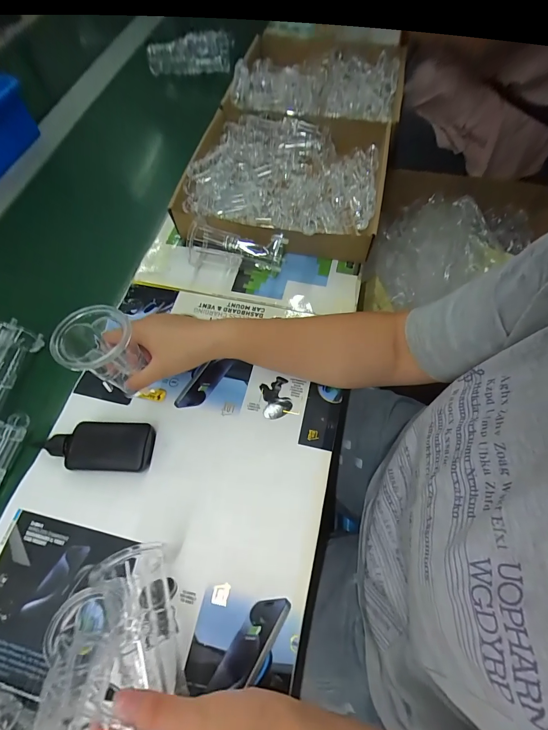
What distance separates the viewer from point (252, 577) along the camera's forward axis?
0.332m

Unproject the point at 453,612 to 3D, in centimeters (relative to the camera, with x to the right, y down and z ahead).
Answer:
(12.5, 17.3, 23.1)

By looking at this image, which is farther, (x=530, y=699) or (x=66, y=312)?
(x=66, y=312)

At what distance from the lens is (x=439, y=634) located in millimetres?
242

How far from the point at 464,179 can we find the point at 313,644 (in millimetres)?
857

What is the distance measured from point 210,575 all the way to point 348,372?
0.851 ft

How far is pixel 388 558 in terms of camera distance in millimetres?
375

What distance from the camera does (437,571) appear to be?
251mm

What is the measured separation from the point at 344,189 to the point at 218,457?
1.420 feet

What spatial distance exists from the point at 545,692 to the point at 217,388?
360 mm

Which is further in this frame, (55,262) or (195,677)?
(55,262)

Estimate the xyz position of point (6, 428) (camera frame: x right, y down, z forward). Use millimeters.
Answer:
(-318, 75, 394)

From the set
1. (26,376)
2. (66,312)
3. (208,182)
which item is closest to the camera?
(26,376)

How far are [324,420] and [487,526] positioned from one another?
0.644ft

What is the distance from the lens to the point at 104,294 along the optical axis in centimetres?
154.5

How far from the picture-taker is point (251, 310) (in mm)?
474

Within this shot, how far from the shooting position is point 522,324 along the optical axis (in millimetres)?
263

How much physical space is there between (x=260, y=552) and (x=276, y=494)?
0.192 feet

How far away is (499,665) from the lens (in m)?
0.196

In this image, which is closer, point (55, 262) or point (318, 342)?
point (318, 342)

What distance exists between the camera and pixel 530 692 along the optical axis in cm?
17.8

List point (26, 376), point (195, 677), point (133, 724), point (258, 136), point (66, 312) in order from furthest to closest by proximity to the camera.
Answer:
1. point (66, 312)
2. point (258, 136)
3. point (26, 376)
4. point (195, 677)
5. point (133, 724)

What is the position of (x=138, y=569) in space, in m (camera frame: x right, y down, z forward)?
(-0.136, 0.206, 0.332)
